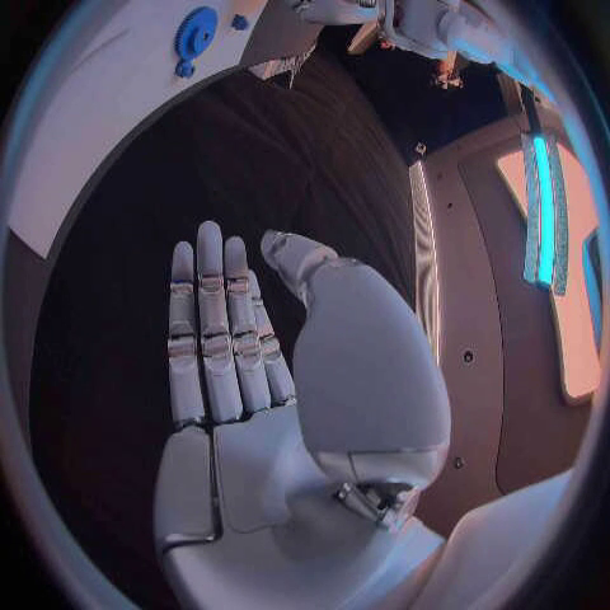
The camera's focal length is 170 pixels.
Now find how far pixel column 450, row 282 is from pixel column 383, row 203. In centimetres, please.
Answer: 92.3 cm
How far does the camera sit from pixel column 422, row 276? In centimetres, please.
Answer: 130.5 cm
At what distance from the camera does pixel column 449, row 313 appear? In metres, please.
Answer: 1.213 m
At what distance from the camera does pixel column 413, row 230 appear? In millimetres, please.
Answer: 1426 mm
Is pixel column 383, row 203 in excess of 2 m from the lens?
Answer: No
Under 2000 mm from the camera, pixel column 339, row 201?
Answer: Yes
